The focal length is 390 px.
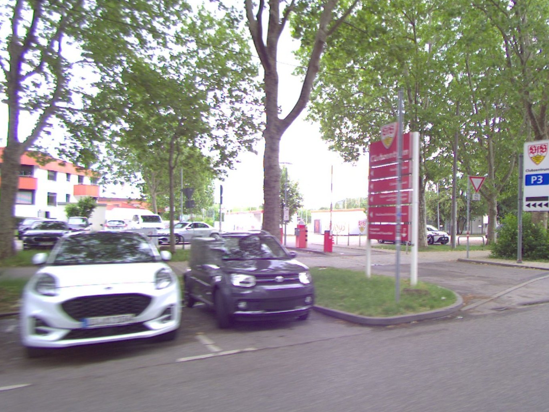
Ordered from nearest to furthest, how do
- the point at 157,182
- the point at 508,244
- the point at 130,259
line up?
the point at 130,259, the point at 508,244, the point at 157,182

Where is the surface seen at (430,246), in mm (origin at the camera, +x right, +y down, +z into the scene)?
(9305, 2327, 22742)

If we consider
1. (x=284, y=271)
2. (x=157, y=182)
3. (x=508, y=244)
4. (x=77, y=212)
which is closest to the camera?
(x=284, y=271)

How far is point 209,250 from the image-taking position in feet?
27.3

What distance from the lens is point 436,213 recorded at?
52.1m

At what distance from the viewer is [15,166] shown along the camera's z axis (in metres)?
14.9

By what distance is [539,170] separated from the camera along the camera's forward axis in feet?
48.7

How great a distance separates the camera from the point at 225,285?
6.17 m

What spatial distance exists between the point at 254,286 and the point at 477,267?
1061 cm

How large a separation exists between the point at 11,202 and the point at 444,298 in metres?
14.6

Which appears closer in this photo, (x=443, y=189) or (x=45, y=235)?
(x=45, y=235)

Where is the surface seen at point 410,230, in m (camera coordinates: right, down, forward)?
(3.32, 0.57, 9.37)

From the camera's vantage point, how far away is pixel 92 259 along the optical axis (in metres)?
5.52

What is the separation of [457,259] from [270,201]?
10018 millimetres

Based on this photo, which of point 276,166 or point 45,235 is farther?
point 45,235

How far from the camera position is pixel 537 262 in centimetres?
1422

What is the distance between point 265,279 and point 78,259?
2609 millimetres

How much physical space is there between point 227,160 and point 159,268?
50.1 feet

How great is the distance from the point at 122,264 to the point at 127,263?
10 centimetres

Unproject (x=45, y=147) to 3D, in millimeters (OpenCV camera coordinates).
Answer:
(-11912, -2939, 21899)

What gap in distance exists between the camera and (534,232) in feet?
55.3

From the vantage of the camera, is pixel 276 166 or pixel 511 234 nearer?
pixel 276 166

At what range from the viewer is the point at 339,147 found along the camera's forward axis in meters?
32.4
